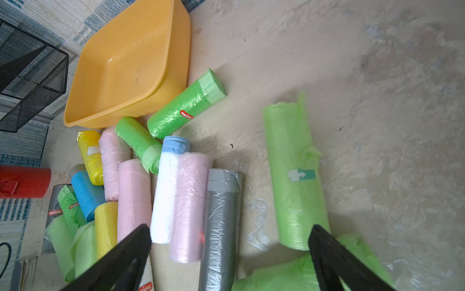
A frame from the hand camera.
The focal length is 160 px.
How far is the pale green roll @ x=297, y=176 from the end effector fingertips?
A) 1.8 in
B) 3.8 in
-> B
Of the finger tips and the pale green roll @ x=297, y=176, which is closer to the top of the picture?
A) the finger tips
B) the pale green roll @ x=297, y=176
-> B
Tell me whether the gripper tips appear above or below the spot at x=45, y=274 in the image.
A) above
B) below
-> A
